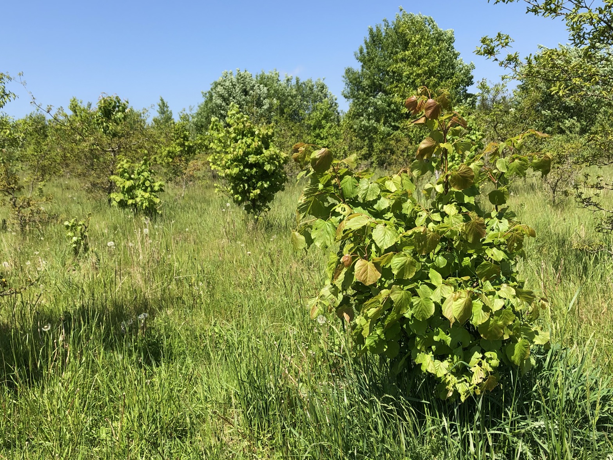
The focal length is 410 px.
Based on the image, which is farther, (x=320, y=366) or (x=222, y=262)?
(x=222, y=262)

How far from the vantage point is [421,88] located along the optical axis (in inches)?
68.4

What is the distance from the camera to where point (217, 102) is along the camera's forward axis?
3870cm

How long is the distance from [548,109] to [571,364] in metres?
25.3

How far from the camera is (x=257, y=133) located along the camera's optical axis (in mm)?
7579

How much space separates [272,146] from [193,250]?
118 inches

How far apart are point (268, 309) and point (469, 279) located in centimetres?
213

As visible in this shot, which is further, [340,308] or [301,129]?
[301,129]

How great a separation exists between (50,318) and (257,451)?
250cm

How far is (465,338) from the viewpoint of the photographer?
1.83 meters

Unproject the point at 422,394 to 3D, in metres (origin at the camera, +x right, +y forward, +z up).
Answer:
(0.60, 2.18, -0.85)

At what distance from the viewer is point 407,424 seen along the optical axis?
6.92 feet

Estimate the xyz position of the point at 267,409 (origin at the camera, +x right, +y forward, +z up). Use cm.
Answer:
(-24, 243, -105)

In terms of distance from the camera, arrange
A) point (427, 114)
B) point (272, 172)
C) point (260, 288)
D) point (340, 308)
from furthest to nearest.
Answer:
1. point (272, 172)
2. point (260, 288)
3. point (340, 308)
4. point (427, 114)

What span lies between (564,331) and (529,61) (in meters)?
2.98

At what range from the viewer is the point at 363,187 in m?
1.84

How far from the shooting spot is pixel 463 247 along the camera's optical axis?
6.00 ft

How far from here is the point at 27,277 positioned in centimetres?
464

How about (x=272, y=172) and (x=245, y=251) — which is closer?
(x=245, y=251)

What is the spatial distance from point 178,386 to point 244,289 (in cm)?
160

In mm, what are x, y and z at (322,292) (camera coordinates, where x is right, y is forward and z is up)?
(77, 2070, -313)

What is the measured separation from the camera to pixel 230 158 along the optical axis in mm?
7504

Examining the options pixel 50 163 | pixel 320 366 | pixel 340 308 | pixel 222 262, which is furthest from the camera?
pixel 50 163
